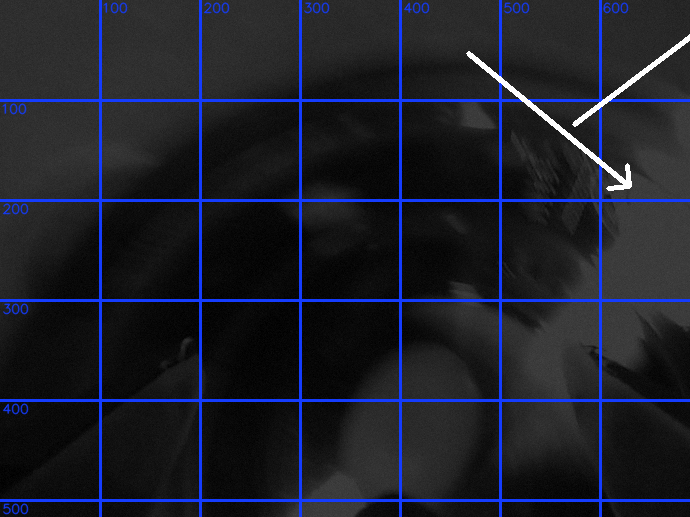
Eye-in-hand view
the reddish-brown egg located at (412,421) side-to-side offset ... 0.9 cm right
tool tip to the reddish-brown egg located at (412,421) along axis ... 2.5 cm
